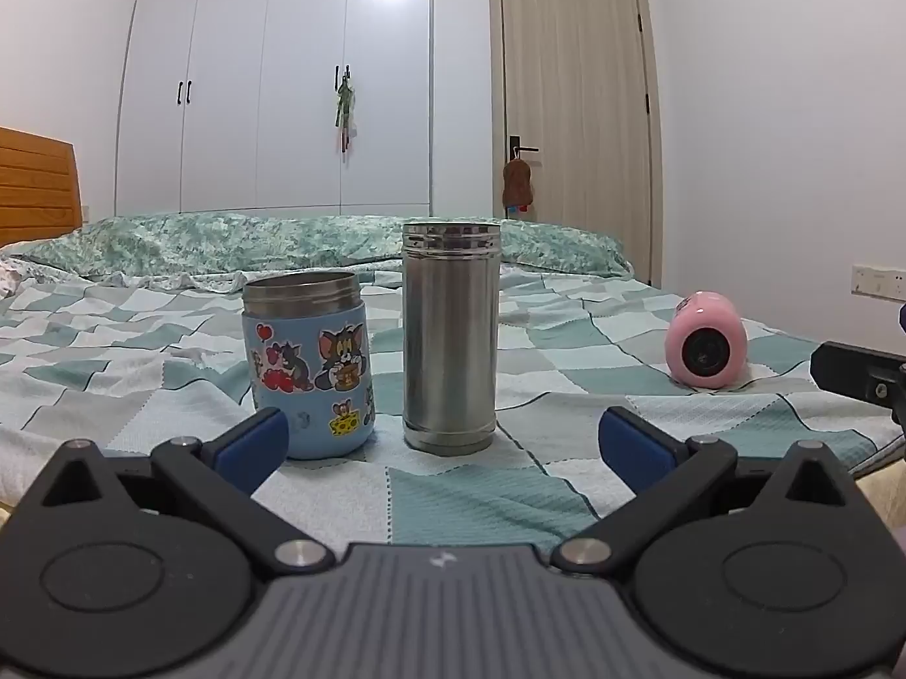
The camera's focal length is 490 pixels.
What does the blue cup at pixel (307, 346) measure across? In meters, please.

0.076

How far apart, point to point, are the blue cup at pixel (307, 346) and the pink cup at pixel (706, 340)? In meters, please.

0.333

Between the blue cup at pixel (307, 346) and the pink cup at pixel (706, 340), which is further from where the shot was taken?

pink cup

